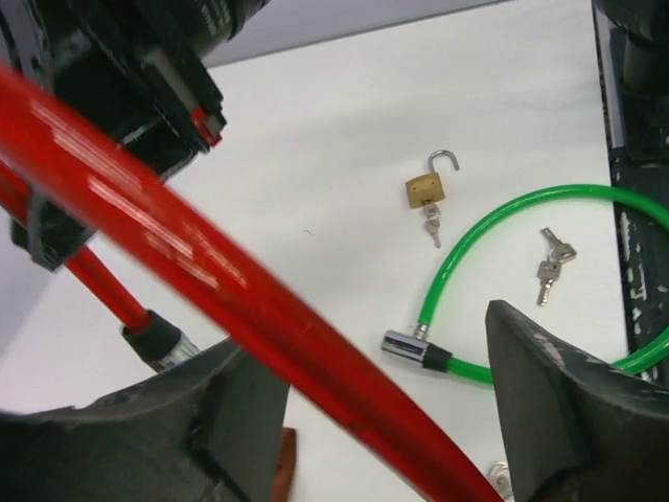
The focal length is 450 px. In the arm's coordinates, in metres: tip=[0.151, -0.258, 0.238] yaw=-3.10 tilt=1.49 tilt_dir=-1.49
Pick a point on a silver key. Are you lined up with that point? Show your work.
Silver key: pixel (561, 253)
Spot straight below the gripper: (509, 444)
Offset right in the image ≈ 0.065 m
Offset up in the image ≈ 0.149 m
Image right, in the arm's axes = (cos(yaw), sin(yaw)) = (cos(-3.10), sin(-3.10)) = (-0.999, -0.042)
Image up, in the arm's axes = (-sin(yaw), cos(yaw)) = (0.042, -0.999)
Move = offset right * image right + offset up * image up = 0.065 * (-0.999, -0.042) + 0.149 * (0.042, -0.999) = (-0.059, -0.152) m
Goal = tip + move = (0.151, -0.258) + (-0.059, -0.152) = (0.092, -0.410) m
Length of the move = sqrt((-0.059)^2 + (-0.152)^2) = 0.163 m
Lined up (within 0.02 m)? 0.163 >= 0.02, so no
